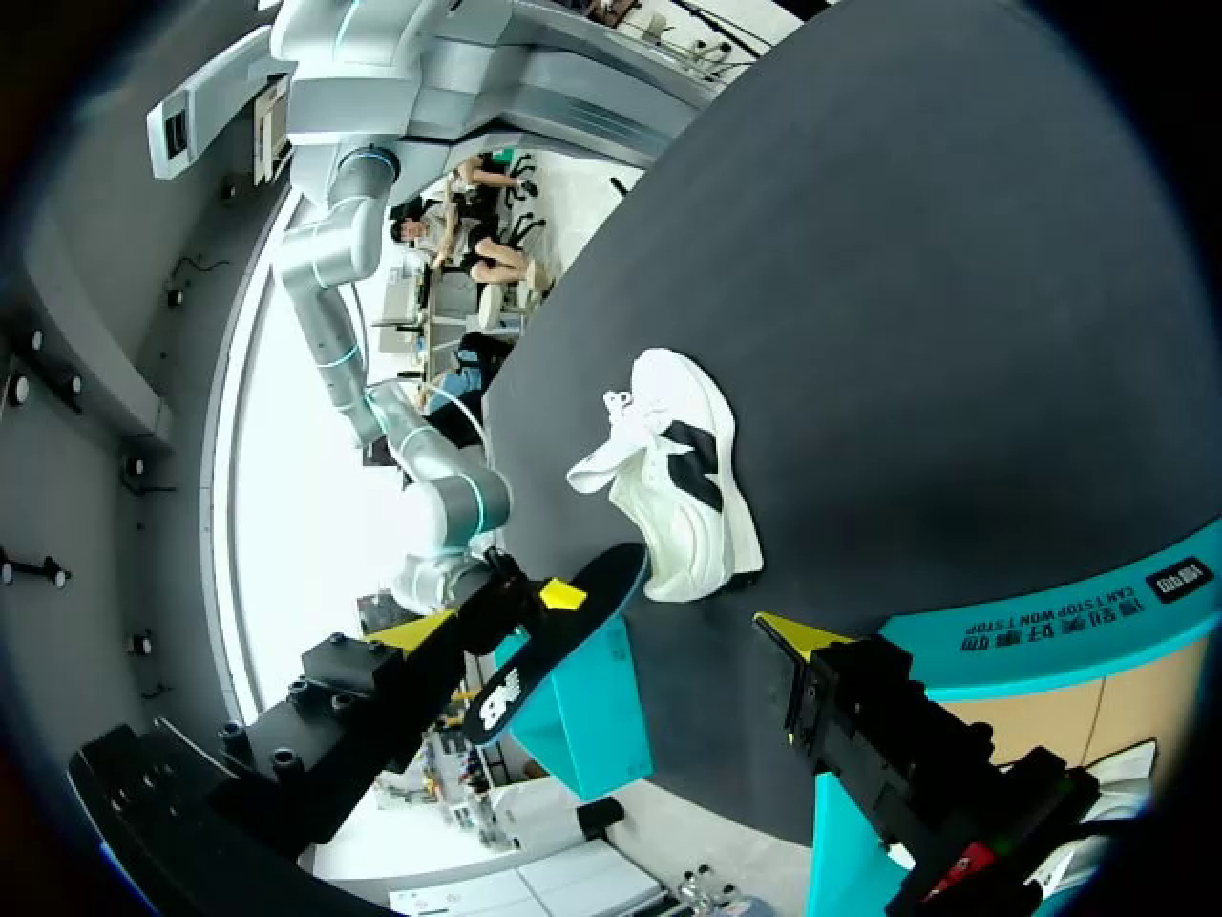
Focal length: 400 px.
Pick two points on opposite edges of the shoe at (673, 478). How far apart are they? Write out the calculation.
Real size ≈ 24.1 cm
Edges: (613, 392), (739, 572)
Size in the image = √((739 − 613)² + (572 − 392)²) = 220 px
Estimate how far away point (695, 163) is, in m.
0.43
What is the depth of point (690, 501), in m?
0.37
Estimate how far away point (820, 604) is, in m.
0.33
